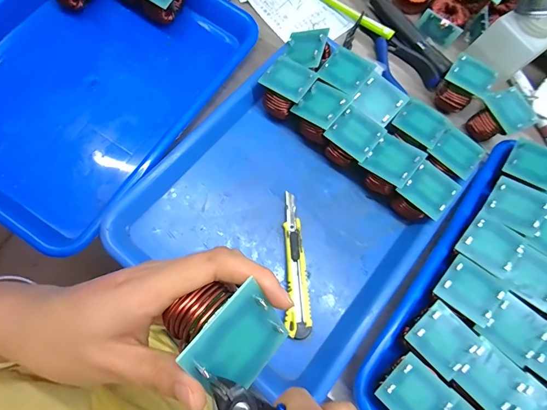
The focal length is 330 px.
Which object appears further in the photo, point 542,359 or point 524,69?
point 524,69

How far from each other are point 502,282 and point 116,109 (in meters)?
0.417

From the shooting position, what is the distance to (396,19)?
1.413ft

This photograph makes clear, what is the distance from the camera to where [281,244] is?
1.094 ft

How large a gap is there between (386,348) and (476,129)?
27.2 centimetres

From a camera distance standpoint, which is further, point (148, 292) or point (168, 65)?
point (168, 65)

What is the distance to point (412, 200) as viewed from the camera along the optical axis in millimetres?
324

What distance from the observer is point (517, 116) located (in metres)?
0.370

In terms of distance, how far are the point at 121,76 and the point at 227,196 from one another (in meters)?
0.191

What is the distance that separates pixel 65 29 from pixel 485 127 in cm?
49.4

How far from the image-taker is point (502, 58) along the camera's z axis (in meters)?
0.377

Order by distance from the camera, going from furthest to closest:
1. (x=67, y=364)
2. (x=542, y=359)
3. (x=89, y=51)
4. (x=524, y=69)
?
(x=524, y=69)
(x=89, y=51)
(x=542, y=359)
(x=67, y=364)

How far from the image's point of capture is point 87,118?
339mm

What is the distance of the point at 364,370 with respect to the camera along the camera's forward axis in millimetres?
290

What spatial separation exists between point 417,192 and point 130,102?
1.038 ft

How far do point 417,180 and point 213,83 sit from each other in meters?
0.229

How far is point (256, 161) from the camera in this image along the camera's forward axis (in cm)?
35.3

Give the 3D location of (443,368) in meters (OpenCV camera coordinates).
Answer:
(0.139, 0.135, 0.283)

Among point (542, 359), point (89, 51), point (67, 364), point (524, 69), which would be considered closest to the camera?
point (67, 364)

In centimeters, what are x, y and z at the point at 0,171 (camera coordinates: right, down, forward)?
(-27.4, -3.4, 30.4)

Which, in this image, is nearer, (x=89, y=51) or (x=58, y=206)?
(x=58, y=206)

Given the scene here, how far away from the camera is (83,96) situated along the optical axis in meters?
0.343

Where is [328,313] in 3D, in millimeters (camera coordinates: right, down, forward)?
(52, 105, 321)
